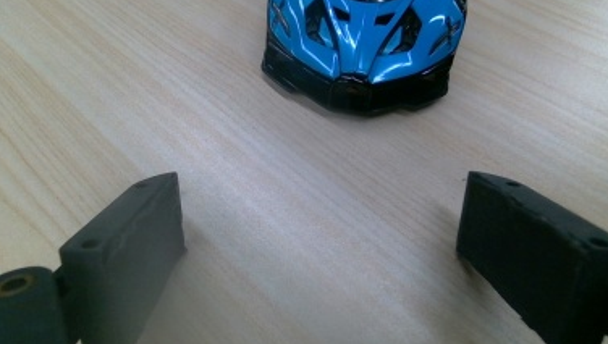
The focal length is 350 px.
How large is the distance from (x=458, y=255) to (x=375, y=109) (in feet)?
0.173

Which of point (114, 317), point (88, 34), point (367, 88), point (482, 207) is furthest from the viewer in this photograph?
point (88, 34)

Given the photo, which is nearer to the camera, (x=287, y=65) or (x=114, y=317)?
(x=114, y=317)

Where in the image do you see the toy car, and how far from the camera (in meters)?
(366, 37), 0.117 meters

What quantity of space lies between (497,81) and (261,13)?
9.9 centimetres

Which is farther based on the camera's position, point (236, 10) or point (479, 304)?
point (236, 10)

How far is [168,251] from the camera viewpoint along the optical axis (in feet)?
0.267

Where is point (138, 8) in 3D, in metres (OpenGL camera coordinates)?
(-0.073, 0.072, -0.150)

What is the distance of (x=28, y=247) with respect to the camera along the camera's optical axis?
3.92 inches

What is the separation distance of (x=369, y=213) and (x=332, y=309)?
0.099 feet

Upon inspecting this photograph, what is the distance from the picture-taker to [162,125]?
0.122 metres

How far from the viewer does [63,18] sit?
14.6 cm

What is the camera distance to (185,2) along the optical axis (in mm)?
153

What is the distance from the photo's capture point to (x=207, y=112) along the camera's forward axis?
0.125 m

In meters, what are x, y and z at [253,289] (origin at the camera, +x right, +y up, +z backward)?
(-0.014, -0.033, -0.096)

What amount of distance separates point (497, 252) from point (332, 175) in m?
0.052

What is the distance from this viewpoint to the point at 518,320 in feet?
0.311

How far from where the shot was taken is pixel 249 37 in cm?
14.3
